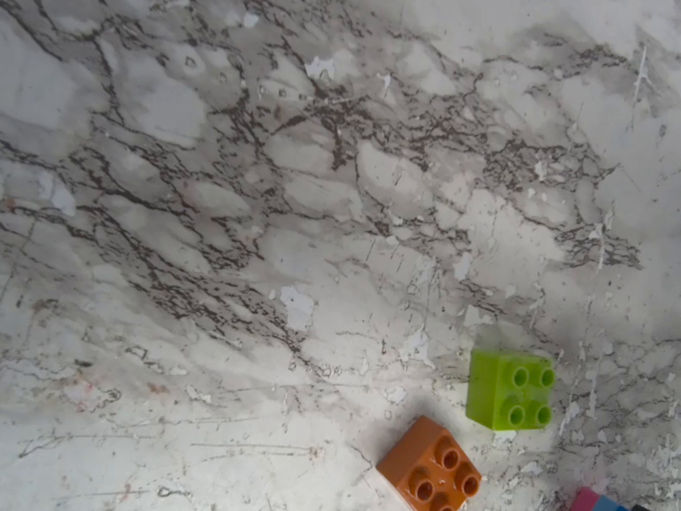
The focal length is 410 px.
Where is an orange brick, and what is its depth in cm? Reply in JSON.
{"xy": [425, 467], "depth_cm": 17.5}
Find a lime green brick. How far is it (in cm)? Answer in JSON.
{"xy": [511, 379], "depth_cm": 18.3}
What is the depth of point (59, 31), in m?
0.134
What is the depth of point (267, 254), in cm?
16.3
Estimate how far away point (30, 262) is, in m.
0.135
